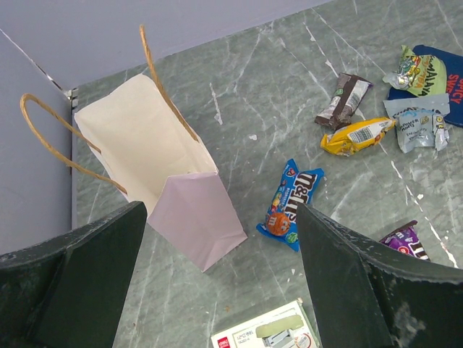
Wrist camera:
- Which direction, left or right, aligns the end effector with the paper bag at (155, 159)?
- left
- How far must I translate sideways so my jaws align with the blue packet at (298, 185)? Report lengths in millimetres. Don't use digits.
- ninety-two millimetres right
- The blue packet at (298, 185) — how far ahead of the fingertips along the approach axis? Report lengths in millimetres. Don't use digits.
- one hundred sixty-six millimetres
